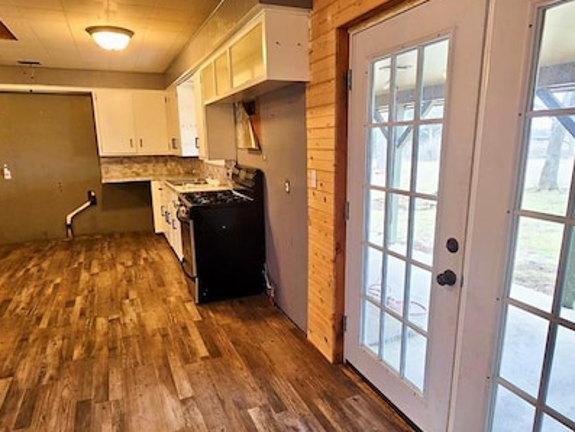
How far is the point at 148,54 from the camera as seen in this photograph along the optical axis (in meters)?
4.83

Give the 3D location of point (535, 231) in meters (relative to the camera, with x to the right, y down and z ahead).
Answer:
(0.81, 0.05, 1.27)

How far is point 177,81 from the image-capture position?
16.5 feet

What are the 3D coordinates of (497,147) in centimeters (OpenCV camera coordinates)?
(73, -24, 136)

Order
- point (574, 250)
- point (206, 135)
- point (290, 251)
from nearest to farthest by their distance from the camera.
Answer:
point (574, 250)
point (290, 251)
point (206, 135)

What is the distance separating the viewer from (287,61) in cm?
246

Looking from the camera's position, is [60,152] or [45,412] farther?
[60,152]

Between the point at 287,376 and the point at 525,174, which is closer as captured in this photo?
the point at 525,174

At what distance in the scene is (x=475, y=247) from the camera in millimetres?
1479

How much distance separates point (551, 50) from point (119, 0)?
9.71 feet

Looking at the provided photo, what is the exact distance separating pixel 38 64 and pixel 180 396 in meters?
5.13

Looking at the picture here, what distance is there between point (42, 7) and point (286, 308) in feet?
9.99

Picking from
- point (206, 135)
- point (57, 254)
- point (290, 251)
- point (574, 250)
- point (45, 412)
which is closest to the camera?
point (574, 250)

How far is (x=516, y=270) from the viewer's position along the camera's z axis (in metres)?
1.35

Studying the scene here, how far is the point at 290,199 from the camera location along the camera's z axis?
9.89 ft

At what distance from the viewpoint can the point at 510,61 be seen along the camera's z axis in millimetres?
1299

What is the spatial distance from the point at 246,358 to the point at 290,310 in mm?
662

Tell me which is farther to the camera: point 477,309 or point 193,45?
point 193,45

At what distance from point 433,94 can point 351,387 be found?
1.66 m

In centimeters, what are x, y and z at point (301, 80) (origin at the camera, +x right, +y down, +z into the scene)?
(9, -85, 251)

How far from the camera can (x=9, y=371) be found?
98.4 inches

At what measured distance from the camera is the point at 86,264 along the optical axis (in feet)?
15.6

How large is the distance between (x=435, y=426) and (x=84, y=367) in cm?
215
